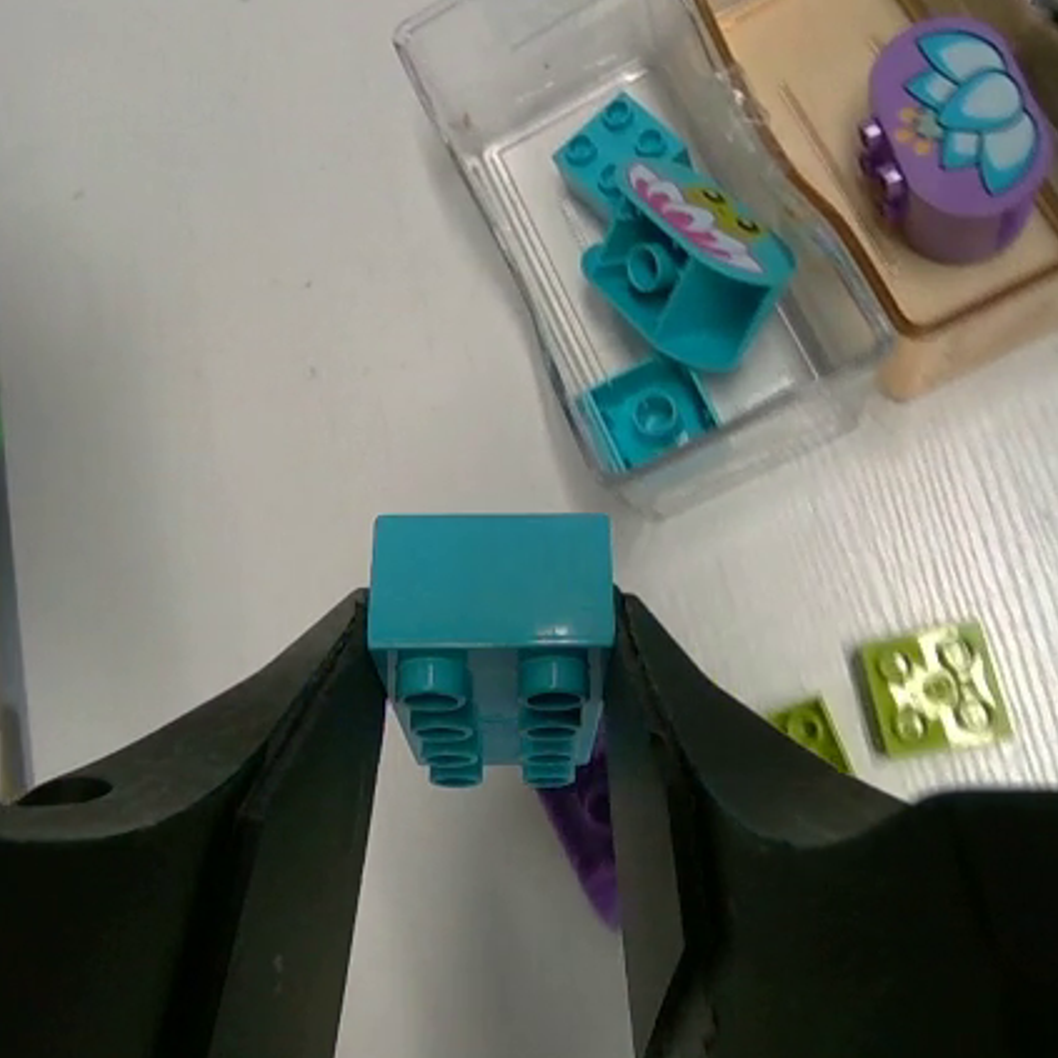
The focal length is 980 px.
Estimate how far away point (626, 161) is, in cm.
28.8
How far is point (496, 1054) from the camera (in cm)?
28.6
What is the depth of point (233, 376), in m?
0.36
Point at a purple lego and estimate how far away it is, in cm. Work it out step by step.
Location: (956, 141)
Opposite edges: (896, 39), (1006, 247)
Span in pixels = √((1006 - 896)² + (247 - 39)²) = 235 px
Actual span ≈ 6.8 cm
Distance from the camera = focal length × actual span / span in pixels = 980 × 6.8 / 235 = 28.4 cm
